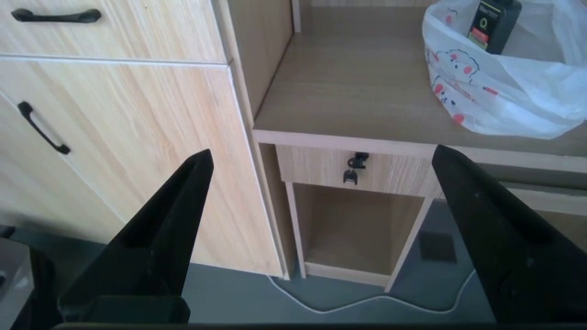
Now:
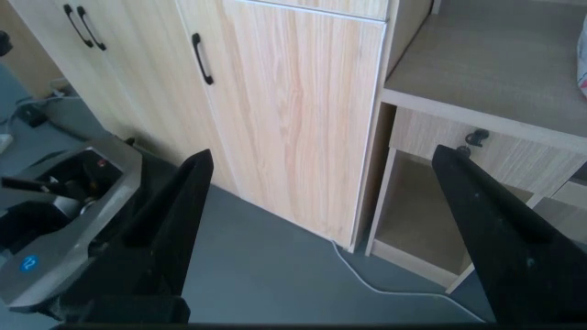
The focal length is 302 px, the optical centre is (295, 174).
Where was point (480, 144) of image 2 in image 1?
[362, 166]
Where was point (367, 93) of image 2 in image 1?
[239, 137]
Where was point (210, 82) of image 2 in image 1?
[65, 150]
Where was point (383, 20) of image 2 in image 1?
[225, 63]
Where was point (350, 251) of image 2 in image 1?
[287, 279]
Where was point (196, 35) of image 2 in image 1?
[24, 103]
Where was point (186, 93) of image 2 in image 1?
[44, 164]
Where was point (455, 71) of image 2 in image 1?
[324, 95]
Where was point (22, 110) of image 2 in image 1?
out of view
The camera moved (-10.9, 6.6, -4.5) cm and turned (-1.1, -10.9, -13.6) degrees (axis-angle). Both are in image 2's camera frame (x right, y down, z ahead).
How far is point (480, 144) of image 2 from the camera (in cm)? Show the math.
Same point in image 1: (362, 166)
Lens distortion: small
Without the rotation = (362, 166) rotated by (1.1, 10.9, 13.6) degrees = (426, 184)
Parallax in x = 426 − 480 = -54 px
Pixels from centre = 426 − 295 = 131 px
Depth = (focal length × move right − pixels from centre × move ahead) / parallax = (302 × (-10.9) − 131 × (-4.5)) / (-54) = (-3291.8 − (-589.5)) / (-54) = -2702.3 / (-54) = 50.0 cm
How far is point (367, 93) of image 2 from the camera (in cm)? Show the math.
Same point in image 1: (239, 137)
Lens distortion: small
Without the rotation = (239, 137) rotated by (1.1, 10.9, 13.6) degrees = (307, 126)
Parallax in x = 307 − 367 = -60 px
Pixels from centre = 307 − 295 = 12 px
Depth = (focal length × move right − pixels from centre × move ahead) / parallax = (302 × (-10.9) − 12 × (-4.5)) / (-60) = (-3291.8 − (-54)) / (-60) = -3237.8 / (-60) = 54.0 cm
